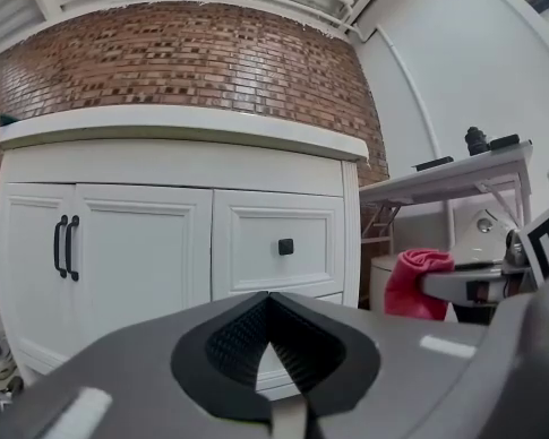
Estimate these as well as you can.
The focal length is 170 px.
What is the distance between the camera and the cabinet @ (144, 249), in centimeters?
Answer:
Roughly 25.6 cm.
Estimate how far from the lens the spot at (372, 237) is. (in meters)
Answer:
Roughly 0.942 m.
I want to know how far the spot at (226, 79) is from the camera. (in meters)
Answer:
Roughly 0.775 m.
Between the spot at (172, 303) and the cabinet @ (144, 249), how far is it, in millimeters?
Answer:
Roughly 111 mm.
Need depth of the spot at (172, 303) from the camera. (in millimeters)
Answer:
Roughly 266 mm.
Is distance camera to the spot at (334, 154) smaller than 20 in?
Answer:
Yes.
